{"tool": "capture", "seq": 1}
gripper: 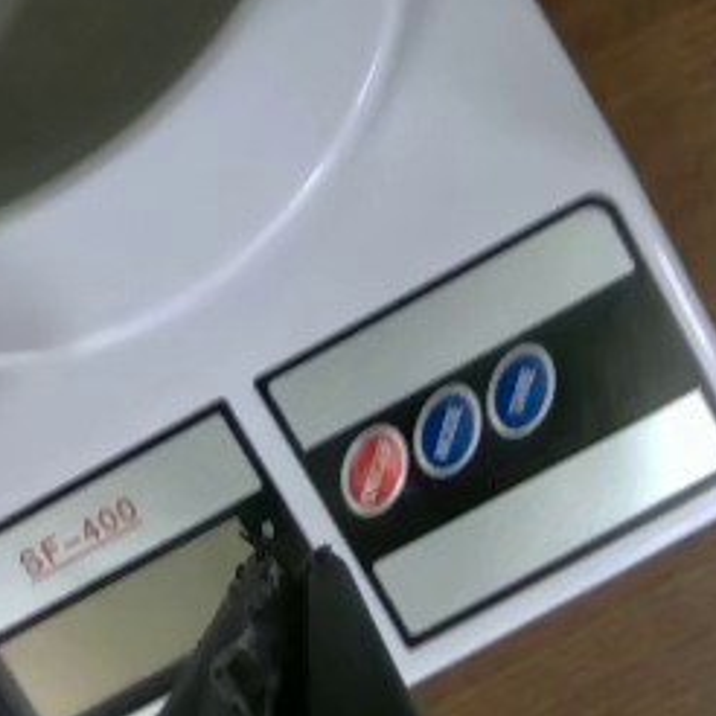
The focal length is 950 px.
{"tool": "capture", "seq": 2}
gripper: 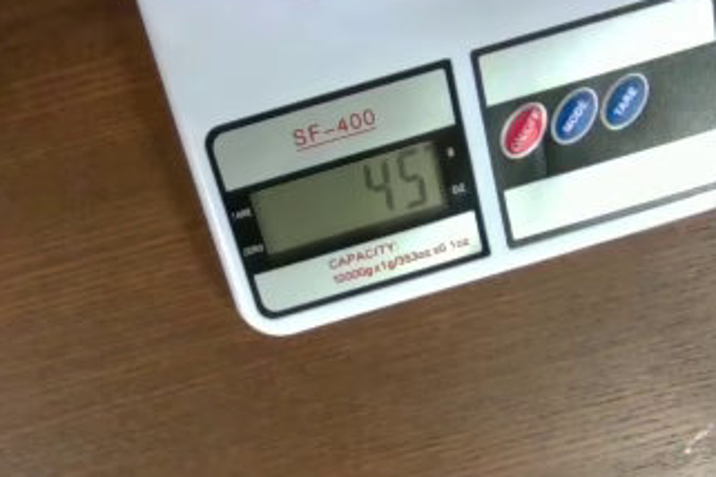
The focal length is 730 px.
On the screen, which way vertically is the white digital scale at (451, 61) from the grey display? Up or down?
up
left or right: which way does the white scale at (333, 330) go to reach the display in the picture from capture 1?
left
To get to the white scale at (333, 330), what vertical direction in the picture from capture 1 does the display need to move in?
up
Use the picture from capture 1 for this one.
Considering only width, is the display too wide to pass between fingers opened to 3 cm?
Nope.
